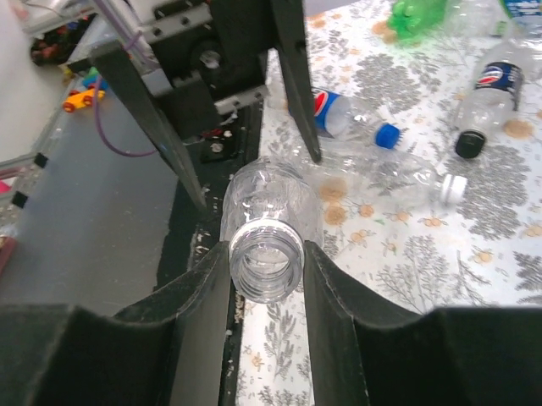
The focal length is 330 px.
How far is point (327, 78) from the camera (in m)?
0.580
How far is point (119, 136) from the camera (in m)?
0.705
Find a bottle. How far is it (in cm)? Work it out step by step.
Position in the image: (492, 103)
Opposite edges: (472, 90), (515, 110)
Span in pixels = sqrt((515 - 472)^2 + (110 - 90)^2) = 47 px
Actual span: about 5.4 cm
Depth = focal length * actual span / span in pixels = 330 * 5.4 / 47 = 37.9 cm
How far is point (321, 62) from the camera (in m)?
0.610
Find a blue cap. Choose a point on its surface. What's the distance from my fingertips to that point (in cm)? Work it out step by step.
Where the fingertips would meet: pixel (268, 249), depth: about 14.9 cm
Blue cap: pixel (388, 134), depth: about 41.6 cm
Ahead = object depth - fingertip depth = 41.6 - 14.9 = 26.7 cm
Right of the fingertips: about 14.8 cm
Down from the fingertips: about -10.9 cm
Total distance = sqrt(ahead^2 + right^2 + down^2) = sqrt(26.7^2 + 14.8^2 + (-10.9)^2) = 32.4 cm
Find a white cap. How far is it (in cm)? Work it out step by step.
Position in the image: (454, 185)
Opposite edges: (447, 205), (457, 176)
Span in pixels = sqrt((457 - 447)^2 + (205 - 176)^2) = 31 px
Actual span: about 3.2 cm
Depth = focal length * actual span / span in pixels = 330 * 3.2 / 31 = 34.1 cm
